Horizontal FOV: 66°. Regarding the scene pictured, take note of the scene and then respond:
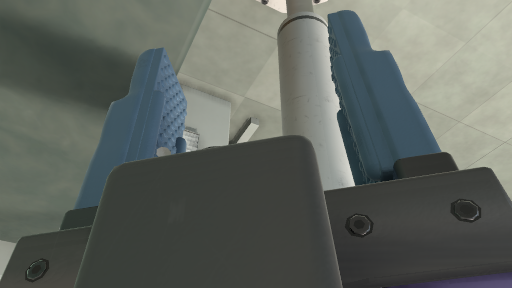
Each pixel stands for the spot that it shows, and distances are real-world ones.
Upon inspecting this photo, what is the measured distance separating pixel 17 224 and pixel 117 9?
1.683 ft

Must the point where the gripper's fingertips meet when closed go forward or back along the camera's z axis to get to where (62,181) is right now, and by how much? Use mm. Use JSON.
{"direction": "forward", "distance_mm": 453}

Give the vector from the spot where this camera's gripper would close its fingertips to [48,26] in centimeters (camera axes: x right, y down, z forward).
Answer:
(-21.0, -8.8, 24.9)

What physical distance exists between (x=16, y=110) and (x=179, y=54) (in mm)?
232

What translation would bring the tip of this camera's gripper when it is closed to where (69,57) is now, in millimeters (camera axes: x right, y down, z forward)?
(-202, -62, 278)

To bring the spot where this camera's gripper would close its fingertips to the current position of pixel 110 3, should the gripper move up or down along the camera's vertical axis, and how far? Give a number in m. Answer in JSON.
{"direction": "up", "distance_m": 0.104}

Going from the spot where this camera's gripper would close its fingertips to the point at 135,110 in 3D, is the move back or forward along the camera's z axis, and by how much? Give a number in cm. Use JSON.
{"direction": "back", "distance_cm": 3.3}

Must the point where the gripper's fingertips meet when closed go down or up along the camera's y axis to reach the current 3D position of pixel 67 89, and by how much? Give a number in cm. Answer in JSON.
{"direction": "up", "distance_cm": 3.2}

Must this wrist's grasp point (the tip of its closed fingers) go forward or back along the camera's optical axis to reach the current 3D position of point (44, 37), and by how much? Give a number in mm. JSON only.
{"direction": "forward", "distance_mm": 258}

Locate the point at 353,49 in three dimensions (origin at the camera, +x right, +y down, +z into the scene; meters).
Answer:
(0.030, -0.029, 0.122)

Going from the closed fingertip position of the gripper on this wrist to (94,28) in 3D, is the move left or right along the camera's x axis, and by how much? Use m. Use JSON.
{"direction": "left", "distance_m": 0.164}

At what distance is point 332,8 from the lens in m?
1.33

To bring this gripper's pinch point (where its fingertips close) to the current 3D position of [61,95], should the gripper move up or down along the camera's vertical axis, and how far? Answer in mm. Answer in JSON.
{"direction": "up", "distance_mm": 26}

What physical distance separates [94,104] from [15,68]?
90 millimetres

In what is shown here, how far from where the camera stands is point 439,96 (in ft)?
5.33

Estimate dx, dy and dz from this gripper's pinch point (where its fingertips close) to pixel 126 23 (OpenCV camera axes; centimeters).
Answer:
(-12.9, -9.0, 24.6)

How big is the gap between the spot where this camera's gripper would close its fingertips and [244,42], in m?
1.32

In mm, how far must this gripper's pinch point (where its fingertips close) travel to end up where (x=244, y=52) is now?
1345

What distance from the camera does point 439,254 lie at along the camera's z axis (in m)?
0.06

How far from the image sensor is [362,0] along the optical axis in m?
1.31
